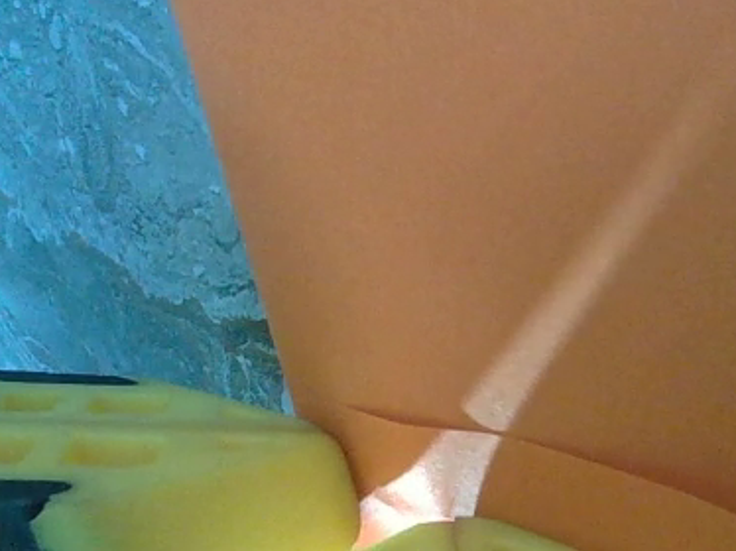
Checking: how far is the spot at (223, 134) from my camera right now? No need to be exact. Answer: The spot at (223, 134) lies at roughly 0.10 meters from the camera.
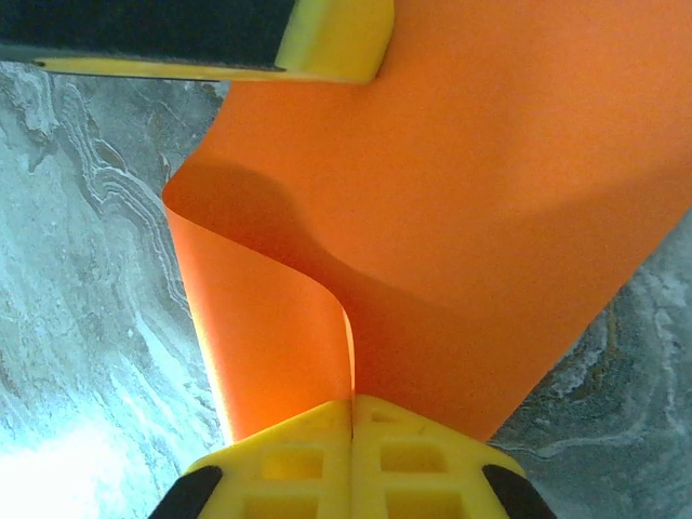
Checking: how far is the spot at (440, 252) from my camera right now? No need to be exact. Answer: The spot at (440, 252) lies at roughly 0.08 meters from the camera.
